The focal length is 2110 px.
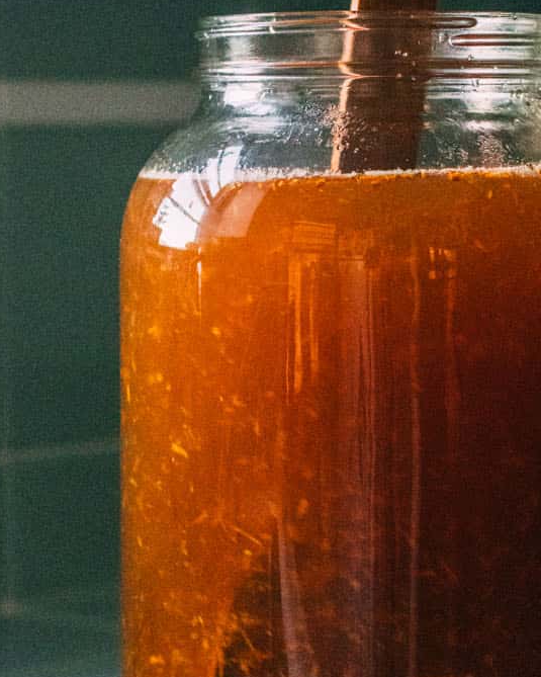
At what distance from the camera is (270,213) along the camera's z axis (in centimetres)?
75

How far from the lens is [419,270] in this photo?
0.73m

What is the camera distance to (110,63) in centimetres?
135

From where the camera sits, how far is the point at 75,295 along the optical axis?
135 cm

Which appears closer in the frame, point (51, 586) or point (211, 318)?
point (211, 318)

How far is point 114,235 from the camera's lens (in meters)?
1.37

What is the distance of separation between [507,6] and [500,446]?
858mm

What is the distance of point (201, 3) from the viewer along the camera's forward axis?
139cm

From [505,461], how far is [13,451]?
25.0 inches

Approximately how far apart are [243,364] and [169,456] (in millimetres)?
54

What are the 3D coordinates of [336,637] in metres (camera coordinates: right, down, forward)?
(0.02, 0.11, 0.75)

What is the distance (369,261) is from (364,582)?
114mm

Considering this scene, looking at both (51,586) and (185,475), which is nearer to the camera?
(185,475)

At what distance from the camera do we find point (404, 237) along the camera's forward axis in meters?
0.73

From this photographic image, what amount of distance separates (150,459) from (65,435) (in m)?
0.57

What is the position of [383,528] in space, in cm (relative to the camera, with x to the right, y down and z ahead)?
(4, 7, 74)

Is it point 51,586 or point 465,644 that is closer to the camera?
point 465,644

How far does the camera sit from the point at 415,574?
0.74 metres

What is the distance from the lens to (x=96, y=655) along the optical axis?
1197mm

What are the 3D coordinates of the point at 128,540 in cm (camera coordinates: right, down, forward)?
(-5, 8, 82)
